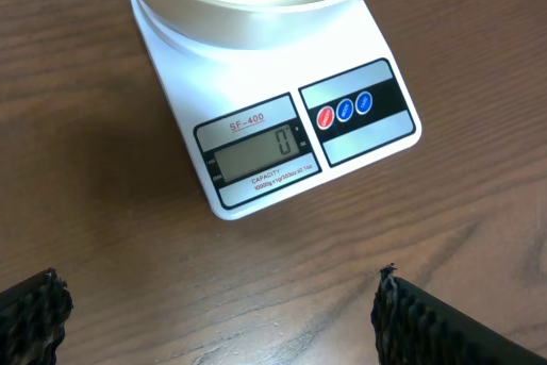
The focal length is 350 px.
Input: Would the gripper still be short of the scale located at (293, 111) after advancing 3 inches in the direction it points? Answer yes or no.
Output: Yes.
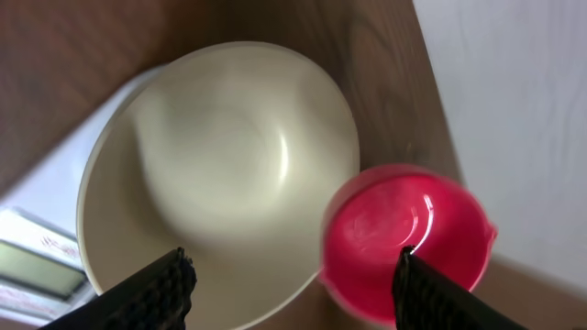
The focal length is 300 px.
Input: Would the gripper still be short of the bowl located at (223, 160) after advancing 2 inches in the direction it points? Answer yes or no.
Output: Yes.
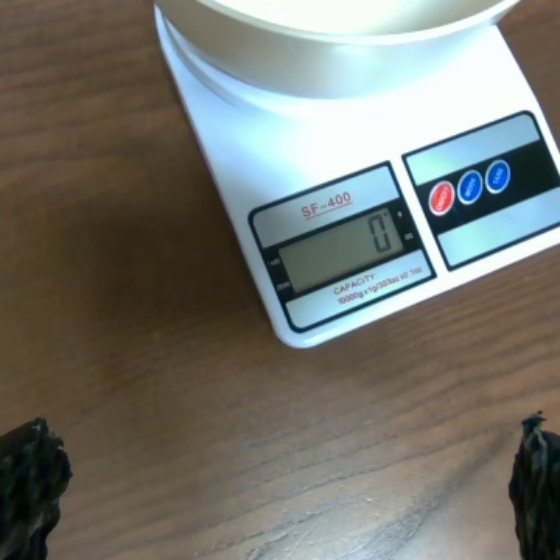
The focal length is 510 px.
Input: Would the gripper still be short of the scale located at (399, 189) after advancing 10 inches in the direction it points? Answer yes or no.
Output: No.
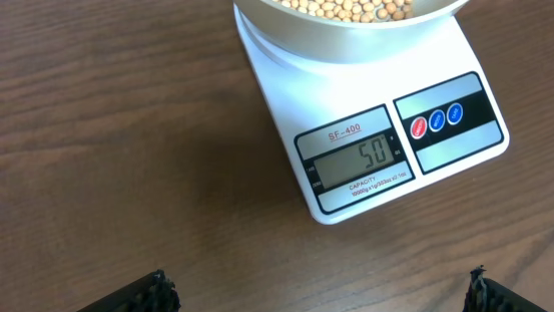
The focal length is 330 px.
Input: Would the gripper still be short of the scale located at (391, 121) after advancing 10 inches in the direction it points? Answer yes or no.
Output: No.
